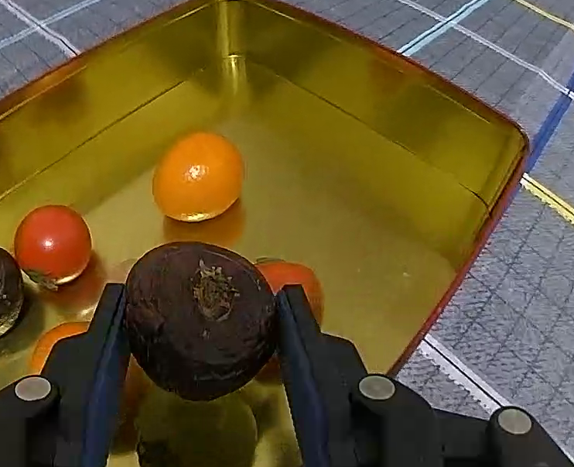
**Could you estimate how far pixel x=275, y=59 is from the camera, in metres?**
0.247 metres.

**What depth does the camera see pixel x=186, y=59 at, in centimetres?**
23.9 centimetres.

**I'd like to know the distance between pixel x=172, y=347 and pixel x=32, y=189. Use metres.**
0.145 metres.

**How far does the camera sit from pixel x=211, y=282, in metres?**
0.109 metres.

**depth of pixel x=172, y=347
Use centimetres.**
10.1 centimetres.

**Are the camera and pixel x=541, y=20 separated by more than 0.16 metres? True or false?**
True.

